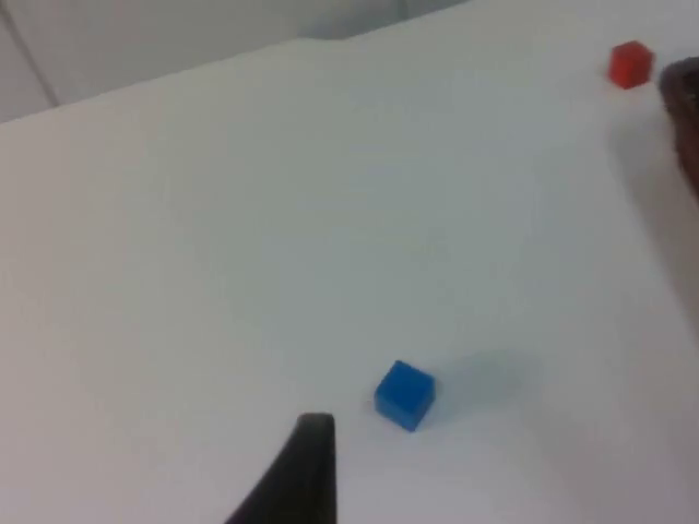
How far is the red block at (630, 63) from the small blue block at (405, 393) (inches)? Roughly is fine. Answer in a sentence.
The vector from the red block at (630, 63) to the small blue block at (405, 393) has a length of 16 in.
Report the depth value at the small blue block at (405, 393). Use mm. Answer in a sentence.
Seen from the camera, the small blue block at (405, 393) lies at a depth of 420 mm.
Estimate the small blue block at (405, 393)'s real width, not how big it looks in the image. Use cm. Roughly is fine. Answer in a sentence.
The width across the small blue block at (405, 393) works out to 4 cm.
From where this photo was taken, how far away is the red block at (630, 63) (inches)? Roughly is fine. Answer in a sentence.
From the lens, the red block at (630, 63) is about 24 in away.
